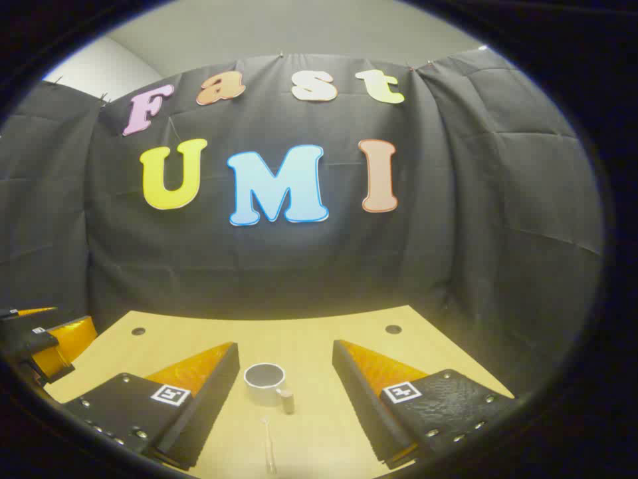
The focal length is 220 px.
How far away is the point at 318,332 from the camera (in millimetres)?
619

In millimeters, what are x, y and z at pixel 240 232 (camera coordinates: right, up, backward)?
(-283, 30, -732)

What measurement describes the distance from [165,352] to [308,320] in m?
0.487

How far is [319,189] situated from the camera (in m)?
0.755

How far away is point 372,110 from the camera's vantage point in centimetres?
75.1

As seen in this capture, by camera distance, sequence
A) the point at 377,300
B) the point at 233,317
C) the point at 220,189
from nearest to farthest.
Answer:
the point at 220,189 < the point at 233,317 < the point at 377,300

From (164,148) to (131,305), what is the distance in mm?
838

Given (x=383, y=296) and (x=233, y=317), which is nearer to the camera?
(x=233, y=317)

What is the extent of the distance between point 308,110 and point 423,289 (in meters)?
0.979

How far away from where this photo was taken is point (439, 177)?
2.559ft

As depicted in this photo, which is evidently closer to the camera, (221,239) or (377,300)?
(221,239)

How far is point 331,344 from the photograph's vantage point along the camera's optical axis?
55.2 cm

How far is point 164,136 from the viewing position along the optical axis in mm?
623

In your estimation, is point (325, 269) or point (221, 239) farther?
point (325, 269)

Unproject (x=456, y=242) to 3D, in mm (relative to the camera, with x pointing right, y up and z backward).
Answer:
(588, -10, -769)

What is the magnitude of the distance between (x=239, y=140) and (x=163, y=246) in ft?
1.856

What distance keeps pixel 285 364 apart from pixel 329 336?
0.181 m

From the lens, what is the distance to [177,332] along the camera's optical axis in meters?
0.520

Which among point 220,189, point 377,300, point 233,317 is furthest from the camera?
point 377,300

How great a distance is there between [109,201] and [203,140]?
0.548 meters

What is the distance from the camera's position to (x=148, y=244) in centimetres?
66.7

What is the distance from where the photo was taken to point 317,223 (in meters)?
0.771

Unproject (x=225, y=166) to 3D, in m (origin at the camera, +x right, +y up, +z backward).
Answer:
(-0.337, 0.312, -0.693)
